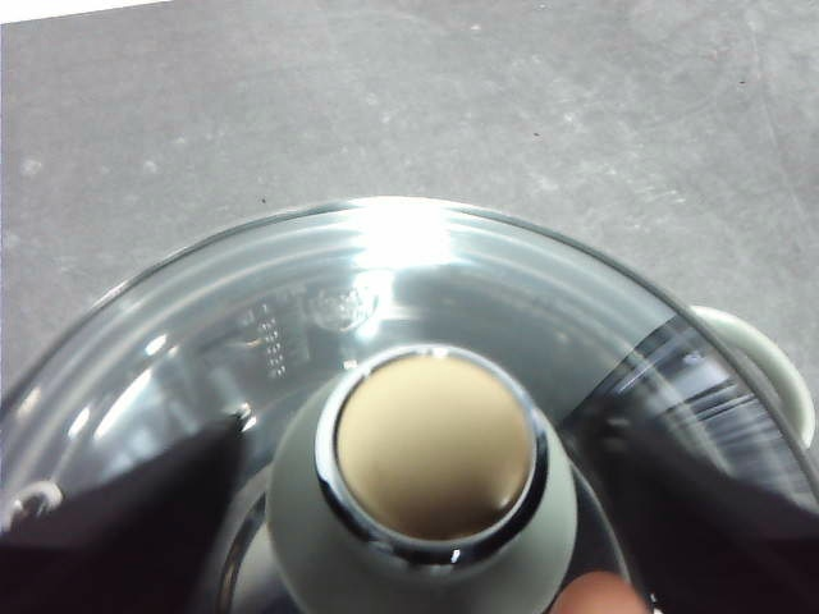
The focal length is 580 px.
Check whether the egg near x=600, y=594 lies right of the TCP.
Yes

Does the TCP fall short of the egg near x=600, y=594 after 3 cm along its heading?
Yes

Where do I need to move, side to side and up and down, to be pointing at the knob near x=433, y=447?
The in-plane displacement between the gripper axis and the knob near x=433, y=447 amounts to 0.2 cm to the right and 0.9 cm up.

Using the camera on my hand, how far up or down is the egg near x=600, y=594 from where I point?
The vertical component of the egg near x=600, y=594's offset from the gripper axis, in the wrist image, is 9.3 cm down.

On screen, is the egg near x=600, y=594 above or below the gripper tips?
The egg near x=600, y=594 appears below the gripper tips in the image.

